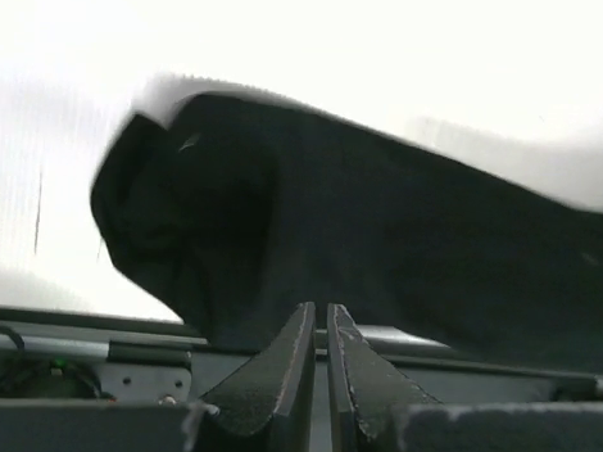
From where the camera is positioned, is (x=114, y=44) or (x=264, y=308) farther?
(x=264, y=308)

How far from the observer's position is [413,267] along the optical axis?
401 mm

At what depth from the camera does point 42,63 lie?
315 mm

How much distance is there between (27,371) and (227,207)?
0.19m

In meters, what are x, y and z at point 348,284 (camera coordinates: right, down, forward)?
(0.037, 0.046, 0.396)

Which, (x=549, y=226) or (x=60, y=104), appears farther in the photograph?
(x=549, y=226)

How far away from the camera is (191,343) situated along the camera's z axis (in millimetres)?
400

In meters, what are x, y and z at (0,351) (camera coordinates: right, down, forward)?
(-0.215, 0.090, 0.362)

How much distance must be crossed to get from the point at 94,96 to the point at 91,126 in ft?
0.06

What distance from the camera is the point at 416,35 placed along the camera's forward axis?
1.217 feet

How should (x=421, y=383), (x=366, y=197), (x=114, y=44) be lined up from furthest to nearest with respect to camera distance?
(x=421, y=383) → (x=366, y=197) → (x=114, y=44)

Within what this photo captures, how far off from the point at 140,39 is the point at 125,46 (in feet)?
0.04

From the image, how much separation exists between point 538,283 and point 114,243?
332 mm

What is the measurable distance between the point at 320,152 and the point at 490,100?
0.498ft

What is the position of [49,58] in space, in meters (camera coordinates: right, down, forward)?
(-0.152, -0.101, 0.316)

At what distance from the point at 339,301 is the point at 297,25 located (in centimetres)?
20.4

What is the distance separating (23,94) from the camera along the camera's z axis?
0.32 m

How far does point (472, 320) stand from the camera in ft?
1.37

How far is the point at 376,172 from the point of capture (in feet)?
1.25

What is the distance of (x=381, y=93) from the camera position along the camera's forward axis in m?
0.38

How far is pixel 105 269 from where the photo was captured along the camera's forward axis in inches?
14.34

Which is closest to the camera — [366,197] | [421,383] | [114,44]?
[114,44]

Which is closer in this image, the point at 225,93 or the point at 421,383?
the point at 225,93
